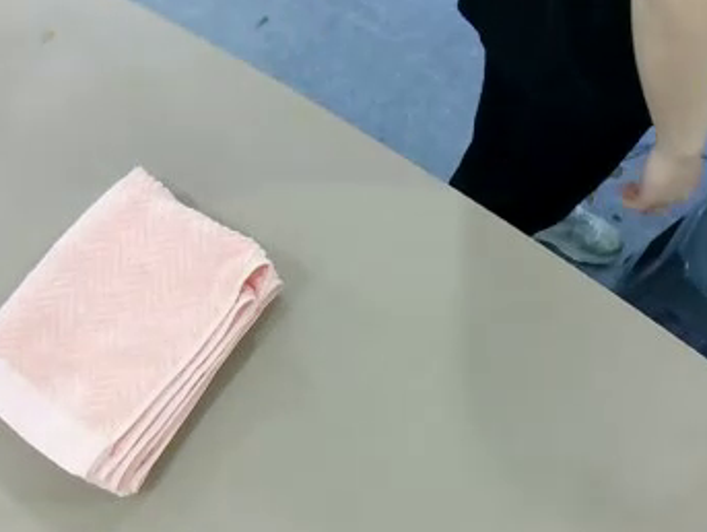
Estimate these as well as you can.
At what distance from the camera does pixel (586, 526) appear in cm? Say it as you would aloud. Sixty-four centimetres.
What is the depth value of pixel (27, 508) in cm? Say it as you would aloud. Sixty-two centimetres.
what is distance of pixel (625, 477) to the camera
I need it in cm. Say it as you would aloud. Sixty-six centimetres.
